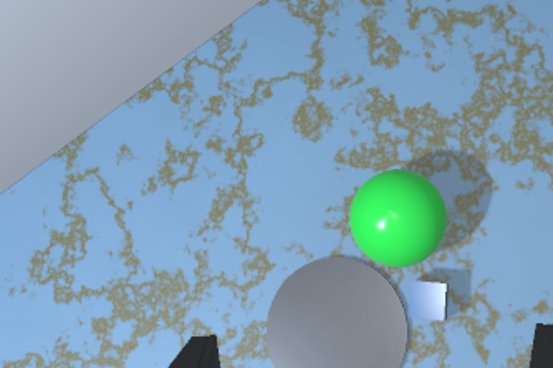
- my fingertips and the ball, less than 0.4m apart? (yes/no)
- Yes
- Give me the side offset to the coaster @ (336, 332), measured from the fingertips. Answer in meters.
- Left 0.008m
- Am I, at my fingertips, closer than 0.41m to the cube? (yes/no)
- Yes
